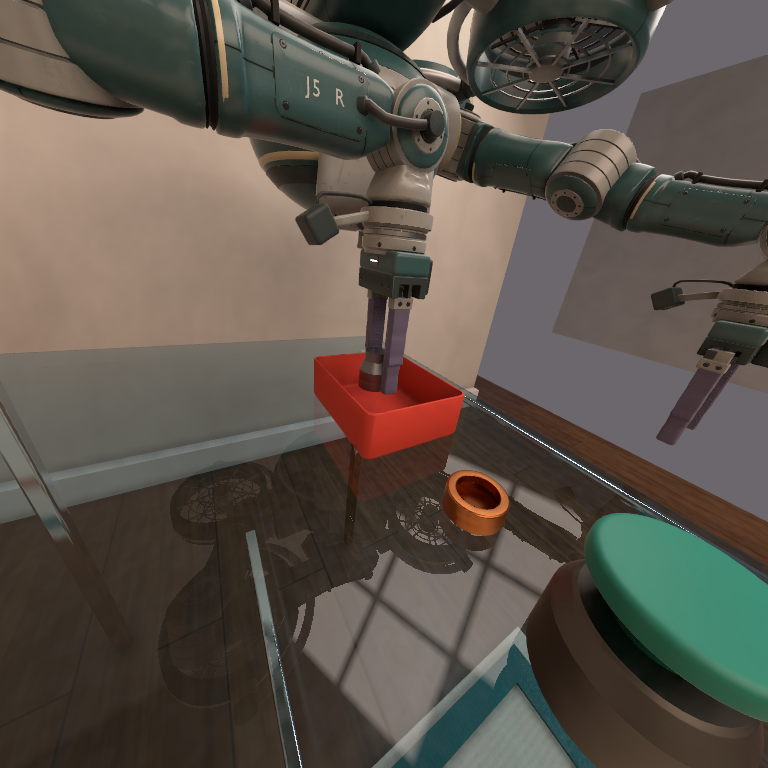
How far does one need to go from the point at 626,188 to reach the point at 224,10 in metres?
0.434

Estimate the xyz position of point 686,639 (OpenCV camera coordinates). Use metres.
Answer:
(0.101, 0.085, 0.092)

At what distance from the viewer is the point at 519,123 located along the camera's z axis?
1304 mm

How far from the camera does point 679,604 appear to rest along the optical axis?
102 mm

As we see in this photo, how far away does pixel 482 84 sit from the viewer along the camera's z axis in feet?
1.537

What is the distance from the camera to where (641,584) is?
108 millimetres

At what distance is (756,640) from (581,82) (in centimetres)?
71.8

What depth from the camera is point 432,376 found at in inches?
14.22

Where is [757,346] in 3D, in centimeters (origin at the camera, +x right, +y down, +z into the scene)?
(38.6, -3.9, 28.6)

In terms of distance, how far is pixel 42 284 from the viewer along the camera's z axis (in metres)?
0.752

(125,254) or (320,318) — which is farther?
(320,318)

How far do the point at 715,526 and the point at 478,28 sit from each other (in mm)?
1922

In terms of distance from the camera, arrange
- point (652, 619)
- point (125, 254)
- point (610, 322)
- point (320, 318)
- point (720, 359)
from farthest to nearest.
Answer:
point (610, 322)
point (320, 318)
point (125, 254)
point (720, 359)
point (652, 619)

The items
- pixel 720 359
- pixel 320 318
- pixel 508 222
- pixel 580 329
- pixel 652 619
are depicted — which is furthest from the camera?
pixel 580 329

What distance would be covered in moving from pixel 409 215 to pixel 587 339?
5.430m

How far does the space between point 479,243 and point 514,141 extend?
46.24 inches

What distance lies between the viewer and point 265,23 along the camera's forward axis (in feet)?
0.518

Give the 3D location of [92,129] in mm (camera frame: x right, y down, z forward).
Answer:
(-727, -635, 690)

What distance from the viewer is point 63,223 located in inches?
28.65

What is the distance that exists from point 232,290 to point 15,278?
0.502 meters

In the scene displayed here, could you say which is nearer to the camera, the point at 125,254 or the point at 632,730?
the point at 632,730

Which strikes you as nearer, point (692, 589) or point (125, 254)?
point (692, 589)

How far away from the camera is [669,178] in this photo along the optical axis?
0.328 m
